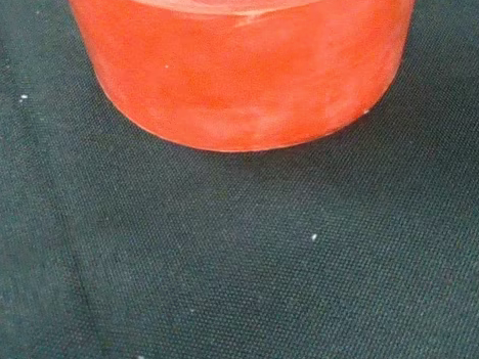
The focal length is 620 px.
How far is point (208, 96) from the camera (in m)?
0.143
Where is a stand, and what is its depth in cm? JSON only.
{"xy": [240, 51], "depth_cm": 13.2}
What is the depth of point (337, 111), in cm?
15.7
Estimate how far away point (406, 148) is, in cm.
15.9
